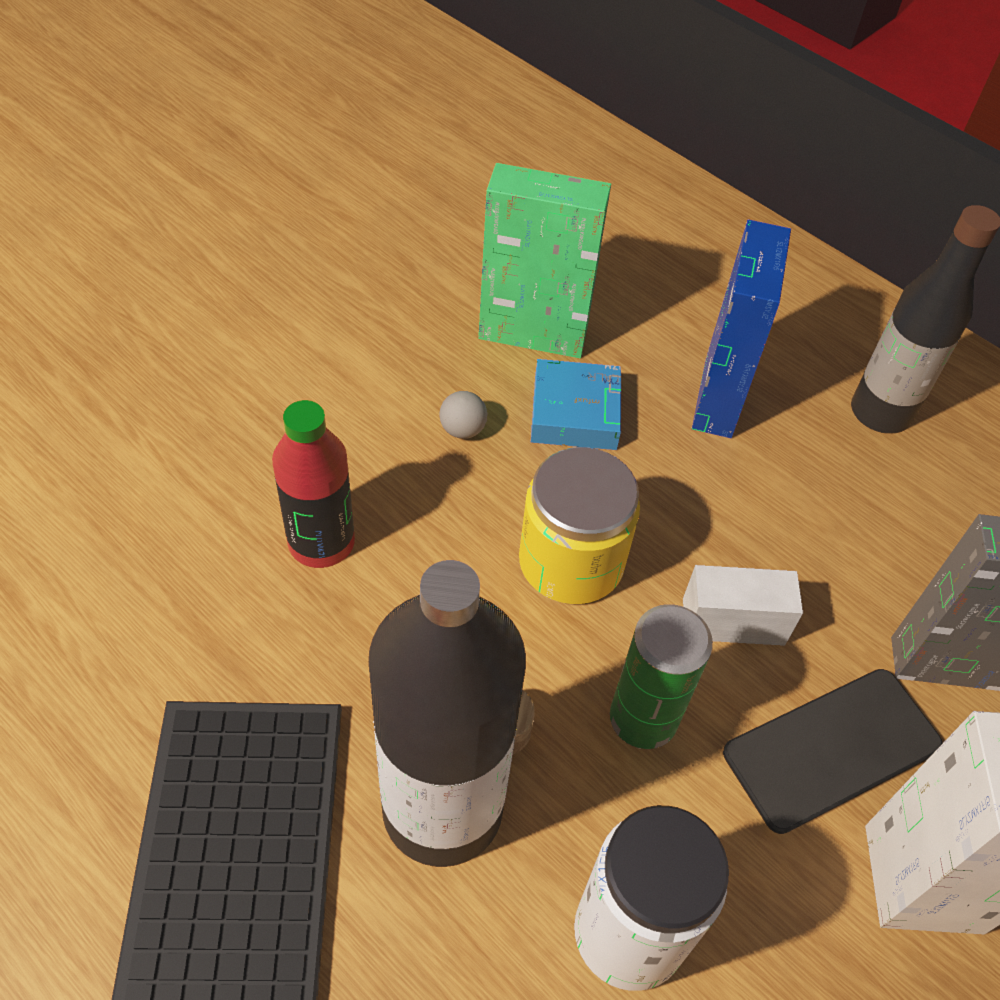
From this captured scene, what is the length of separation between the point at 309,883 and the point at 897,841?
400 millimetres

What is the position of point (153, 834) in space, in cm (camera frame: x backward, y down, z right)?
(-77.2, 23.2, -24.0)

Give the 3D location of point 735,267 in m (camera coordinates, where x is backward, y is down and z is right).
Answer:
(-0.945, -0.198, 0.200)

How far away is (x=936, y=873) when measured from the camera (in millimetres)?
691

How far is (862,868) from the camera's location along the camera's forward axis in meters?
0.80

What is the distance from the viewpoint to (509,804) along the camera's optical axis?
2.666 ft

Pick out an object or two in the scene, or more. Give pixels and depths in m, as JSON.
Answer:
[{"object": "box", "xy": [742, 327], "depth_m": 0.913}, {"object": "phone", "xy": [831, 750], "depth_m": 0.842}]

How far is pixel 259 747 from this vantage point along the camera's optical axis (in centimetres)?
81.0

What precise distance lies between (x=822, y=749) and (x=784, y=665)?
0.251 feet

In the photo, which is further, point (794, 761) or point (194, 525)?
point (194, 525)

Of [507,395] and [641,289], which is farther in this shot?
[641,289]

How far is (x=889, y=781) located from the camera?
839mm

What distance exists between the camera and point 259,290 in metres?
1.10

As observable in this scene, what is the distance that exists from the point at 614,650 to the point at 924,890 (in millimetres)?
286

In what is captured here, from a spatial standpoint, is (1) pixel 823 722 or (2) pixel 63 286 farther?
(2) pixel 63 286

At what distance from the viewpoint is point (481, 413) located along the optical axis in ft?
3.22

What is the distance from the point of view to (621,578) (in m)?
0.93

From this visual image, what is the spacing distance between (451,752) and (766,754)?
0.32 meters
